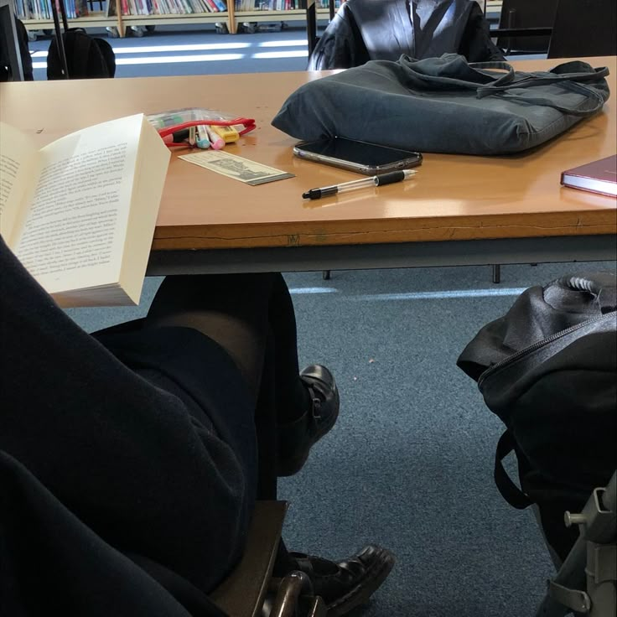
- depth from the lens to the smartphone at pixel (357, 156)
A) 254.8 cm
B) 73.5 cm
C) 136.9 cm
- C
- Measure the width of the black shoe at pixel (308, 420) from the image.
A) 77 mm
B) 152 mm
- A
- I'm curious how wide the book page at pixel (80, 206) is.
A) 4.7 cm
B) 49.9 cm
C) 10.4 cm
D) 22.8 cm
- C
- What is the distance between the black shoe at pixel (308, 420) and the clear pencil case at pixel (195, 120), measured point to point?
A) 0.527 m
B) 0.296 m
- A
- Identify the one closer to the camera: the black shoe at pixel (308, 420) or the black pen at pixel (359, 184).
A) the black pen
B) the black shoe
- A
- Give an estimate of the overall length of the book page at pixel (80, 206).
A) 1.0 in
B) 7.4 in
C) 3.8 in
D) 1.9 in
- B
